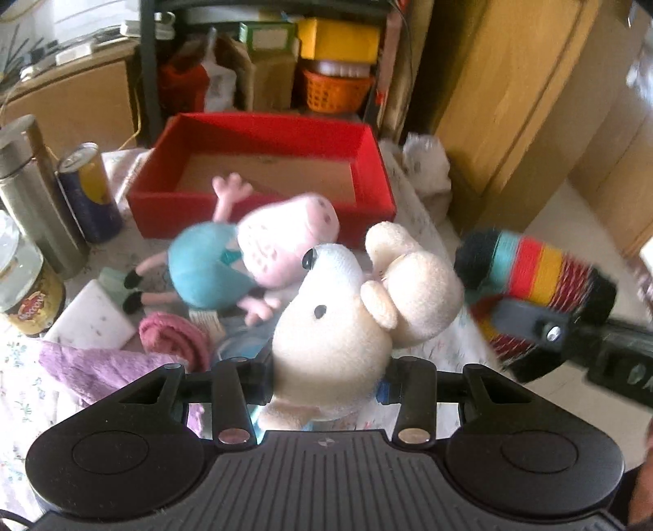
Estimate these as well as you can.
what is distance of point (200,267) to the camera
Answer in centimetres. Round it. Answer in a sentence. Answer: Point (200,267) has a depth from the camera of 23cm.
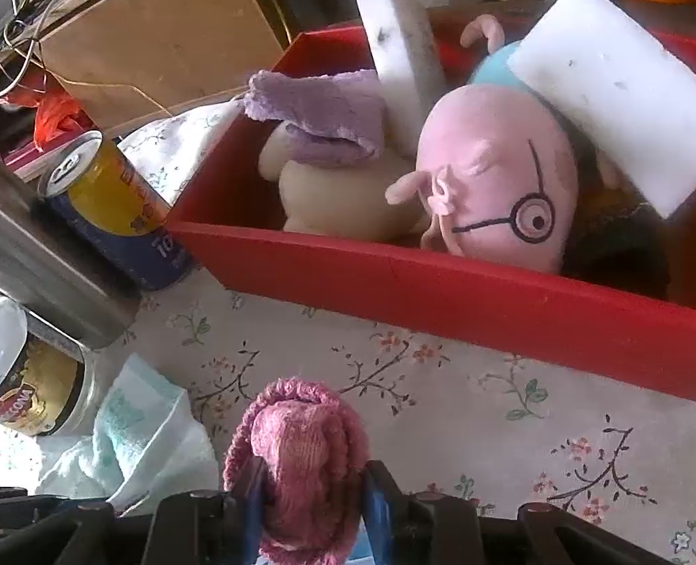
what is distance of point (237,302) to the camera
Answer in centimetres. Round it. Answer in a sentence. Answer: Point (237,302) has a depth from the camera of 31cm.
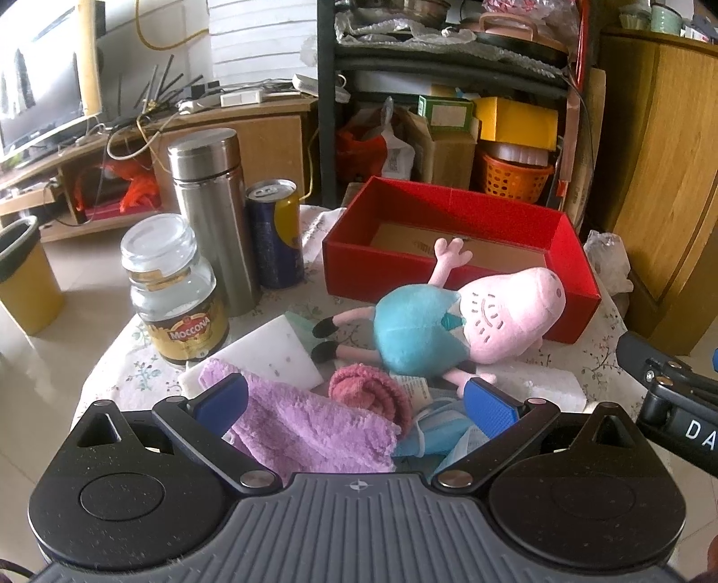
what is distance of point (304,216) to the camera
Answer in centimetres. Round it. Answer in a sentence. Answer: Point (304,216) has a depth from the camera of 49cm.
